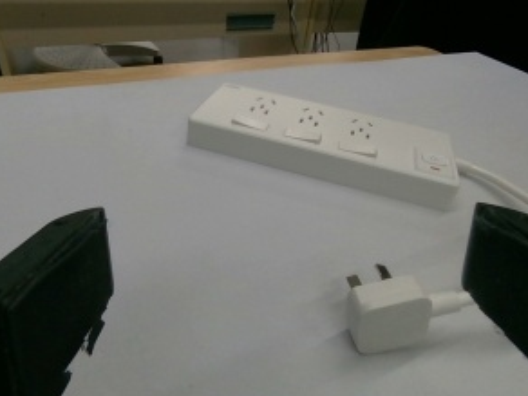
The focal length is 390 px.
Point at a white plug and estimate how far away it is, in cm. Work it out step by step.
Pixel: (386, 311)
Opposite edges: (399, 276), (418, 341)
Apparent span = √((418 - 399)² + (341 - 276)²) = 68 px
True span ≈ 3.4 cm
Distance from the camera = focal length · true span / apparent span = 390 · 3.4 / 68 = 19.5 cm
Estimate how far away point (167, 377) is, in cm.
17.8
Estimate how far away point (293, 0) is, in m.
1.585
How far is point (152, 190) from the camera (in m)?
0.282
